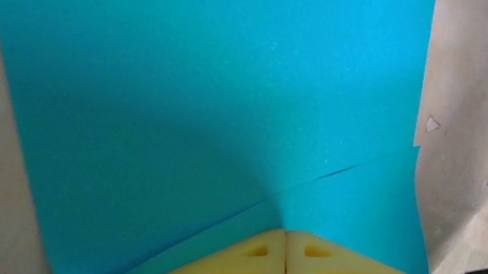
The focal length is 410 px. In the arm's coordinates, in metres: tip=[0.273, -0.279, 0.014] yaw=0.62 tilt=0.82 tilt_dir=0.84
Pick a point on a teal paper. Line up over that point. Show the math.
Teal paper: at (212, 11)
Where the gripper would land: (272, 244)
Error right in the image ≈ -0.014 m
Error up in the image ≈ 0.054 m
Image right, in the arm's axes = (cos(yaw), sin(yaw)) = (cos(0.62), sin(0.62)) = (0.814, 0.581)
Image up, in the arm's axes = (-sin(yaw), cos(yaw)) = (-0.581, 0.814)
Move = error right · image right + error up · image up = -0.014 · (0.814, 0.581) + 0.054 · (-0.581, 0.814) = (-0.043, 0.036) m
Goal = tip + move = (0.273, -0.279) + (-0.043, 0.036) = (0.230, -0.243) m
Distance to move = √((-0.043)² + 0.036²) = 0.056 m
Lined up before moving (within 0.02 m)? 0.056 ≥ 0.02, so no
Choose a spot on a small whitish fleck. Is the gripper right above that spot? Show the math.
Small whitish fleck: at (431, 124)
Where the gripper would land: (272, 244)
Error right in the image ≈ 0.072 m
Error up in the image ≈ 0.013 m
Image right, in the arm's axes = (cos(yaw), sin(yaw)) = (cos(0.62), sin(0.62)) = (0.814, 0.581)
Image up, in the arm's axes = (-sin(yaw), cos(yaw)) = (-0.581, 0.814)
Move = error right · image right + error up · image up = 0.072 · (0.814, 0.581) + 0.013 · (-0.581, 0.814) = (0.051, 0.052) m
Goal = tip + move = (0.273, -0.279) + (0.051, 0.052) = (0.324, -0.227) m
Distance to move = √(0.051² + 0.052²) = 0.073 m
Lined up (within 0.02 m)? 0.073 ≥ 0.02, so no
